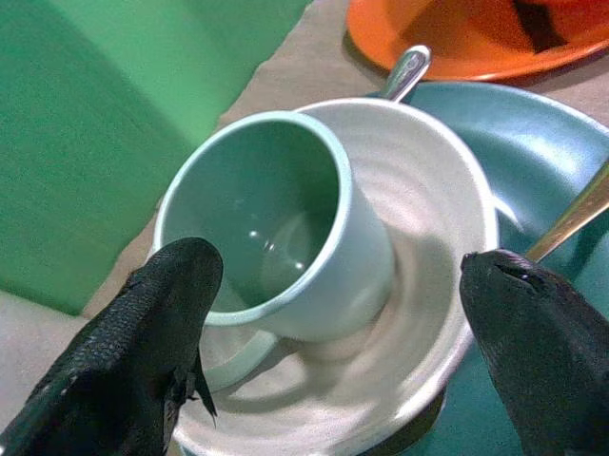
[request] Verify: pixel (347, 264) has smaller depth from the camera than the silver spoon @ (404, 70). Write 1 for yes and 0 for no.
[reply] 1
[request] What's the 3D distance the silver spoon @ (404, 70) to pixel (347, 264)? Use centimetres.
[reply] Approximately 14.3 cm
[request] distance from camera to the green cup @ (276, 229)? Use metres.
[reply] Approximately 0.201 m
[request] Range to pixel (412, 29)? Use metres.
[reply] Approximately 0.288 m
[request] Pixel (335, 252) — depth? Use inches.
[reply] Approximately 4.9 in
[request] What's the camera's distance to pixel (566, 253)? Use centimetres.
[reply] Approximately 16.0 cm
